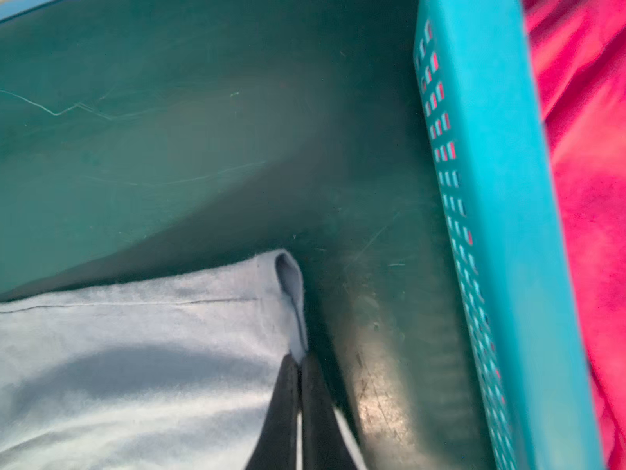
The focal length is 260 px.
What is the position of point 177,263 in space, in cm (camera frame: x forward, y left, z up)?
(15.4, 8.3, -1.6)

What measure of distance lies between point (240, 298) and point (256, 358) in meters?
0.032

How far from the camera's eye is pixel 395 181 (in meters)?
0.145

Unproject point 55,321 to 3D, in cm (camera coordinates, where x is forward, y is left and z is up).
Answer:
(15.0, 15.5, -4.9)

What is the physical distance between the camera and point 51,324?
150 mm

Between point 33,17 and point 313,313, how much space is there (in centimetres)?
23.1

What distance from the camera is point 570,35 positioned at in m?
0.111

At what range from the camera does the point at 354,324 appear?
0.506ft

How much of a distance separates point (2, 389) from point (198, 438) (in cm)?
12.9

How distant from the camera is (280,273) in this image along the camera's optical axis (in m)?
0.137

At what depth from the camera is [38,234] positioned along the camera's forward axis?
155mm

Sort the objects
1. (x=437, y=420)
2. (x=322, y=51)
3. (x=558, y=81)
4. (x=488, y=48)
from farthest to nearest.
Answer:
1. (x=437, y=420)
2. (x=322, y=51)
3. (x=558, y=81)
4. (x=488, y=48)

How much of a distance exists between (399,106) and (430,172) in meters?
0.037

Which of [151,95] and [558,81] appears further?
[151,95]

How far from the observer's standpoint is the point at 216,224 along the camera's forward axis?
151 millimetres

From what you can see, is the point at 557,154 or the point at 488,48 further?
the point at 557,154

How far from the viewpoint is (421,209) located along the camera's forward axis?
0.476ft

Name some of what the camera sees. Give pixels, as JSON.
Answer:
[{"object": "teal perforated basket", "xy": [494, 204]}, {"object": "pink t-shirt", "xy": [608, 183]}]
